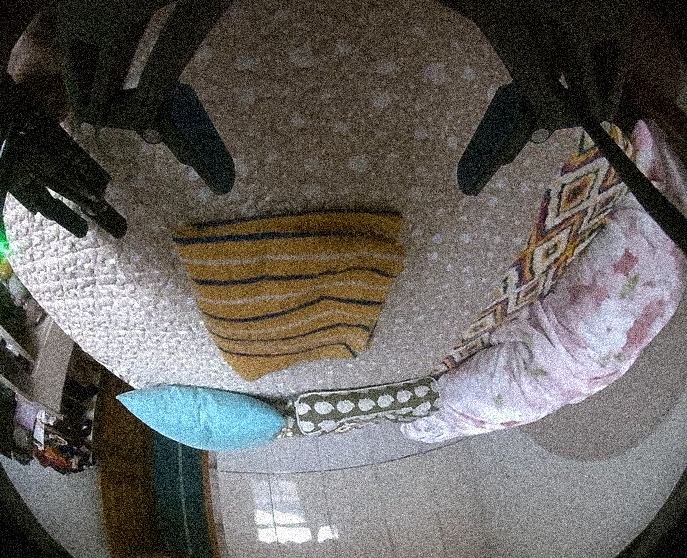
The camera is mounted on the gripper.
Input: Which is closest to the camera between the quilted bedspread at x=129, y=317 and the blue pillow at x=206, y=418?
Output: The quilted bedspread sits closer.
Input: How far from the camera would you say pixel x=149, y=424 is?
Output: It's 42.5 cm away.
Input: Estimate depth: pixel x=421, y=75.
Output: The depth is 14.8 cm.
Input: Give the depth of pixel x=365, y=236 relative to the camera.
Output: Close to 24.2 cm.
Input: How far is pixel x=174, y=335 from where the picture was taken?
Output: Roughly 35.7 cm.
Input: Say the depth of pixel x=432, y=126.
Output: I'd estimate 18.1 cm.
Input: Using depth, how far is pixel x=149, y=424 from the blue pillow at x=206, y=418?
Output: About 17.1 cm, straight-line.
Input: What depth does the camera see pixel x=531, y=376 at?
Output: It's about 41.7 cm away.
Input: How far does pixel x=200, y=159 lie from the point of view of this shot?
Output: The camera is 7.6 cm from pixel x=200, y=159.
